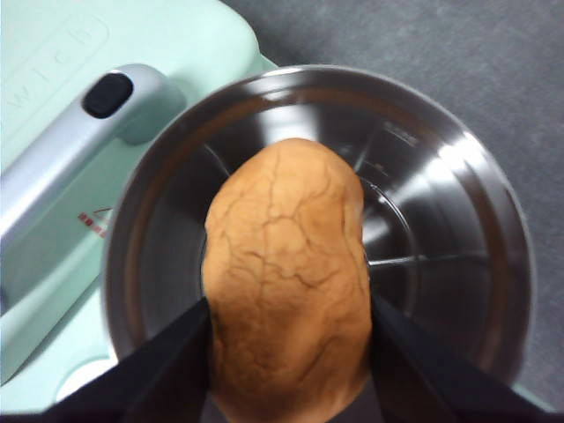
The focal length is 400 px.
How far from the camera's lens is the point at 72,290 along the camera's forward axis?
0.208 metres

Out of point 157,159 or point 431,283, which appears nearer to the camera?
point 157,159

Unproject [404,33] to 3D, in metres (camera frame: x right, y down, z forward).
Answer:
(0.093, -0.142, 0.321)

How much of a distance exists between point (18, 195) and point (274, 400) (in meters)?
0.137

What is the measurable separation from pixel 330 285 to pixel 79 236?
14.8 centimetres

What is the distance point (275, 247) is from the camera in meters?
0.103

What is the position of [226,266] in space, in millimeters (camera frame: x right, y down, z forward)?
(-16, 15, 104)

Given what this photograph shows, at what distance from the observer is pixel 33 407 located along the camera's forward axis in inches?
8.30

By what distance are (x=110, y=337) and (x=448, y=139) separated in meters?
0.142

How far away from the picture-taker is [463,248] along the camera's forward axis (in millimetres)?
167

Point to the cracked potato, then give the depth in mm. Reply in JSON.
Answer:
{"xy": [286, 282], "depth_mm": 99}

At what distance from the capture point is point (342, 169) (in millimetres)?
120

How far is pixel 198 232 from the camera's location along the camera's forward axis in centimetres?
17.8

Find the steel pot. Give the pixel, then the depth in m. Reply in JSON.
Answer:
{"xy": [458, 221], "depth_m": 0.165}

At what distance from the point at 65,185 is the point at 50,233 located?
0.037 meters

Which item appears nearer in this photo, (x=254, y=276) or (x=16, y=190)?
(x=254, y=276)

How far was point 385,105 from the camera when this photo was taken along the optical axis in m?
0.161

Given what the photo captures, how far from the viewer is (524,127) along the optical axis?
1.001 ft

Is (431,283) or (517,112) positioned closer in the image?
(431,283)
